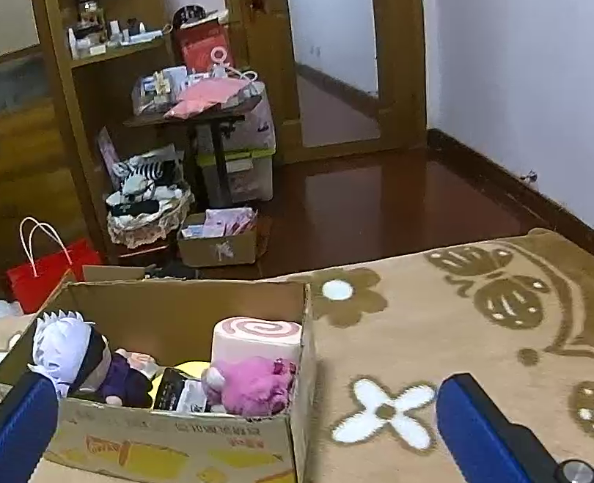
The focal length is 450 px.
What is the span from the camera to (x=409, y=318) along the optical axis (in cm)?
47.0

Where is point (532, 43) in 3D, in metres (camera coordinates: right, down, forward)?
(0.851, -0.692, 1.338)

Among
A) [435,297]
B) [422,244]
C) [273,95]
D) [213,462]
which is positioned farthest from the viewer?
[273,95]

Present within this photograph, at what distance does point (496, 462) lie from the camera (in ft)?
0.258

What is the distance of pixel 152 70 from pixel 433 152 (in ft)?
4.736

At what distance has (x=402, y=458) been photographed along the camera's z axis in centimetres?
32.5

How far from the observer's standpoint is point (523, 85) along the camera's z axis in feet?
4.798

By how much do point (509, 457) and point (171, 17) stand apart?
1892 millimetres

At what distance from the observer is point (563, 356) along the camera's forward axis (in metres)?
0.393

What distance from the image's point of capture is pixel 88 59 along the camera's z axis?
115.1 cm

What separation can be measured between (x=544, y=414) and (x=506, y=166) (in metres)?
1.578

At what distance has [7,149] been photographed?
4.213 ft

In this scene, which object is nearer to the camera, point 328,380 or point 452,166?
point 328,380

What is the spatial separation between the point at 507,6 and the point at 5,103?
1.816 m

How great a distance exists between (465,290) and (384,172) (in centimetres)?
158.9

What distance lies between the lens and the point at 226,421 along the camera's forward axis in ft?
0.841

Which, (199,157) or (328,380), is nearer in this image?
(328,380)

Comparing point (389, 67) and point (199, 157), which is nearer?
point (199, 157)

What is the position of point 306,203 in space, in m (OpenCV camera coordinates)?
(0.037, -0.151, 1.799)

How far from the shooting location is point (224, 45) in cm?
163.6

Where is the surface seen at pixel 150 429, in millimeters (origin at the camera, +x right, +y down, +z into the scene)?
(-95, 126, 272)

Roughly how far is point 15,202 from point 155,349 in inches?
50.52

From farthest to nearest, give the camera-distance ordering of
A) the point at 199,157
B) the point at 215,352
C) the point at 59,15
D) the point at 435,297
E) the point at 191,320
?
the point at 199,157 → the point at 59,15 → the point at 435,297 → the point at 191,320 → the point at 215,352
